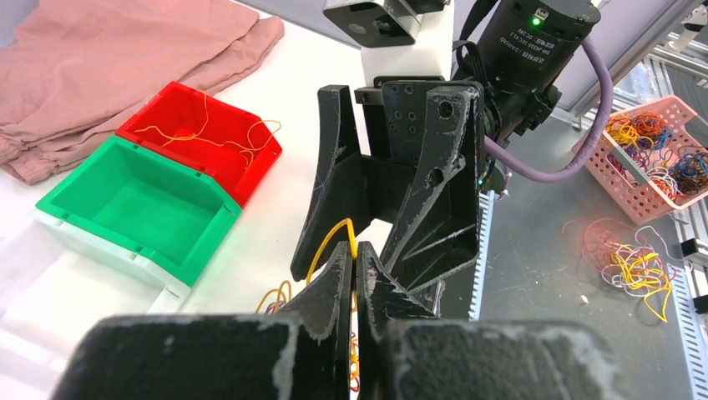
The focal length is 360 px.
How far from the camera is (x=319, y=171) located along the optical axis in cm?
23.0

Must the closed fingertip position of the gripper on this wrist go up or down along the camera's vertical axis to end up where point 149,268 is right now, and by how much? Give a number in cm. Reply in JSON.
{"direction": "down", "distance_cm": 5.4}

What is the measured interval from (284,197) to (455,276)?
28.2 cm

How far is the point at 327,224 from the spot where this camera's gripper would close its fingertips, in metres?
0.081

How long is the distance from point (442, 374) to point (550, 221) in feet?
2.262

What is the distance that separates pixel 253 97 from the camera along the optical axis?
2.087 ft

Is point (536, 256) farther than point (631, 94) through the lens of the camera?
No

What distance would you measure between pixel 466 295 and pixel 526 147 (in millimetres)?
363

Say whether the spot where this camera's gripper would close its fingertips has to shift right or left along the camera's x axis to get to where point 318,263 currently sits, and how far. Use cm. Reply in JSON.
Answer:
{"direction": "left", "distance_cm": 2.4}

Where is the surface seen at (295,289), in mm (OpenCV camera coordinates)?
(-85, 118, 480)

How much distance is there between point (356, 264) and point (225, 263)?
405 millimetres

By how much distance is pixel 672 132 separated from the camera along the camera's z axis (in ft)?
2.561

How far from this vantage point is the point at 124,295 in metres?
0.430

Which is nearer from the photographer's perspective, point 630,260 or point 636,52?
point 630,260

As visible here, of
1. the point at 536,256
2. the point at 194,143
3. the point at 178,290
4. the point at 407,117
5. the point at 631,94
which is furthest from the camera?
the point at 631,94

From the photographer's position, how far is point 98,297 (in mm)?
423

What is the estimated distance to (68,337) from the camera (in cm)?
39.7

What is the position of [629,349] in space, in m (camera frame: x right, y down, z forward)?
(0.404, 0.223, 0.535)

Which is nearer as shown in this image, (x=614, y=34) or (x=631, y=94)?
(x=614, y=34)

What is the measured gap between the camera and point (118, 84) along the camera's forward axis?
554 mm

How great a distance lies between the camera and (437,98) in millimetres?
172

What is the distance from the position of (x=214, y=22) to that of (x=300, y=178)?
38.3cm

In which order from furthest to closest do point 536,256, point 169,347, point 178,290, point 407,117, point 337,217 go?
point 536,256
point 178,290
point 337,217
point 407,117
point 169,347

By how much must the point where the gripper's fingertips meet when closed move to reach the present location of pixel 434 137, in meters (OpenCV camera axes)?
(0.039, -0.050, 0.028)

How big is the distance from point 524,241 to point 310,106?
0.439 m

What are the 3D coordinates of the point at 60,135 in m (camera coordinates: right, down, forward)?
(-0.405, -0.089, 0.483)

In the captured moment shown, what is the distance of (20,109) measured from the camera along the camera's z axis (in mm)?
479
